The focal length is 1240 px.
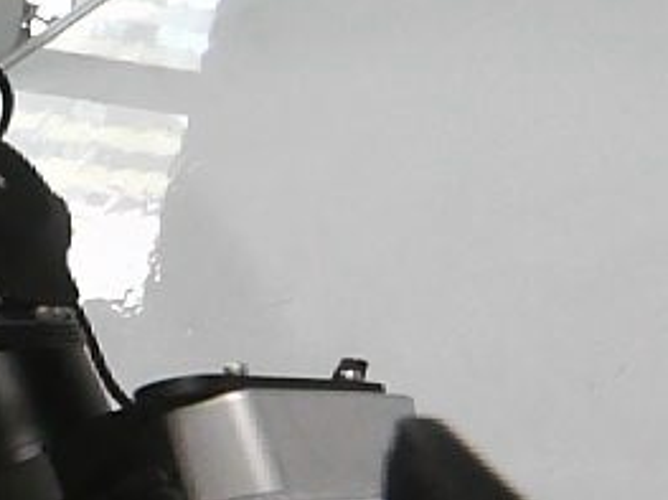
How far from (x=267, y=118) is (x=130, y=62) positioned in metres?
0.167

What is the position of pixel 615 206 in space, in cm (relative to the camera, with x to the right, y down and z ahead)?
(11.2, -1.8, 52.6)

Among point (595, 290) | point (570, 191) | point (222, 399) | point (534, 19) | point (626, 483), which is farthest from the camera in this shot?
point (534, 19)

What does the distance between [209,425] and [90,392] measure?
6.9cm

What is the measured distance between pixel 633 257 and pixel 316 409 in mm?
266

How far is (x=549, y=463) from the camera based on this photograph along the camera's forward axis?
461 millimetres

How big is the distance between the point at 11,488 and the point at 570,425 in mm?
237

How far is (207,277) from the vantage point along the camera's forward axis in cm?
62.6

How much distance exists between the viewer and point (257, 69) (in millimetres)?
733

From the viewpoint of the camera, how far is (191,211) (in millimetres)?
672

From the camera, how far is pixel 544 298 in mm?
513

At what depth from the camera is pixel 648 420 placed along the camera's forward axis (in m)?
0.454

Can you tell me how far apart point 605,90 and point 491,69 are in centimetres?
6.8

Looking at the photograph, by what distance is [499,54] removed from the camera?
628 millimetres

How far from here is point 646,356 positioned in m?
0.471

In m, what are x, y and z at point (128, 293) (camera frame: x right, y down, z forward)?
(-0.108, 0.023, 0.652)

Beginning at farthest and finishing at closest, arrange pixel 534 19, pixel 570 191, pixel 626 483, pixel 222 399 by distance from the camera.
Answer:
pixel 534 19, pixel 570 191, pixel 626 483, pixel 222 399

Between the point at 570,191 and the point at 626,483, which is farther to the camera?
the point at 570,191

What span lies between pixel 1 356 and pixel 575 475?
22.5 centimetres

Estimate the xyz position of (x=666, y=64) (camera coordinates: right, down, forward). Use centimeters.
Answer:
(14.3, -8.1, 56.5)

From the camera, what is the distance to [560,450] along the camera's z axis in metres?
0.463

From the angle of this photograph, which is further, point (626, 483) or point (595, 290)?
point (595, 290)

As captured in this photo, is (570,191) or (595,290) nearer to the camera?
(595,290)
